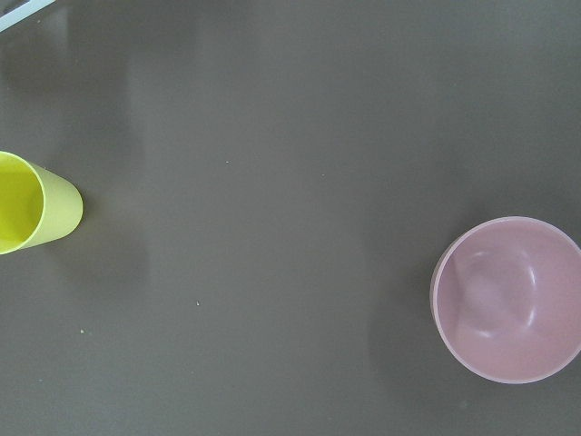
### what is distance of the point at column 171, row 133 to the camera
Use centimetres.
39.1 centimetres

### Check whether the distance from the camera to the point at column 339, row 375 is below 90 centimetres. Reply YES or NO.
YES

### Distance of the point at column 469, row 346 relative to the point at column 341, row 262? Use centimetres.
13.7 centimetres

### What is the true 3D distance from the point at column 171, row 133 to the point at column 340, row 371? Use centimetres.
27.1 centimetres

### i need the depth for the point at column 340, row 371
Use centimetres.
39.1 centimetres

